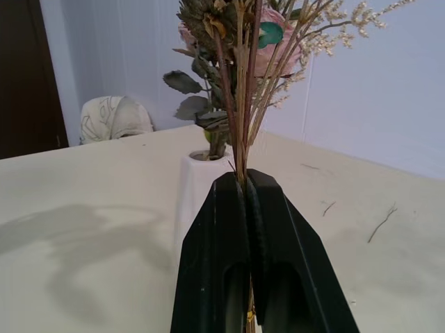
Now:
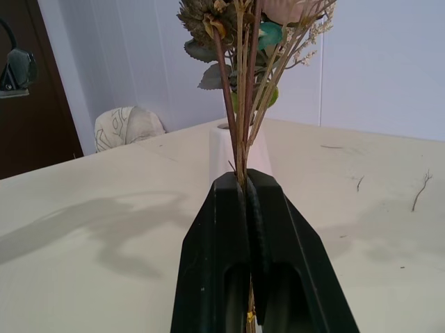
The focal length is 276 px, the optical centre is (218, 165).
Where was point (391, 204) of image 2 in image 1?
[354, 234]
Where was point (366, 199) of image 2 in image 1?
[332, 226]
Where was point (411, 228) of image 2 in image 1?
[368, 261]
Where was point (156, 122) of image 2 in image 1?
[144, 115]
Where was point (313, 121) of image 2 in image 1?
[297, 136]
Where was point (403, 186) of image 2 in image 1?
[368, 216]
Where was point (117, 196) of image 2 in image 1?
[93, 197]
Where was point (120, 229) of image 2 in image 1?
[92, 233]
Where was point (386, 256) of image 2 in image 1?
hidden
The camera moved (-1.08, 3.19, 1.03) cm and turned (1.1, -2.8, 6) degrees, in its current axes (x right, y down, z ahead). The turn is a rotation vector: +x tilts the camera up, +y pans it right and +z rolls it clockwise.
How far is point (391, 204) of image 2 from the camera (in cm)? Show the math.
Match in image 1: (354, 234)
Lens distortion: small
Without the rotation = (354, 234) rotated by (-1.1, 2.8, -6) degrees = (379, 226)
Shift in y = 226 - 204 = 22 px
Pixels from centre = 226 - 165 = 61 px
Depth = (focal length · move down - pixels from centre · move ahead) / shift = (276 · 3.19 - 61 · 1.03) / 22 = (880.44 - 62.83) / 22 = 817.61 / 22 = 37.2 cm
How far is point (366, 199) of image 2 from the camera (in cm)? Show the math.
Match in image 1: (332, 226)
Lens distortion: small
Without the rotation = (332, 226) rotated by (-1.1, 2.8, -6) degrees = (355, 220)
Shift in y = 220 - 199 = 21 px
Pixels from centre = 220 - 165 = 55 px
Depth = (focal length · move down - pixels from centre · move ahead) / shift = (276 · 3.19 - 55 · 1.03) / 21 = (880.44 - 56.65) / 21 = 823.79 / 21 = 39.2 cm
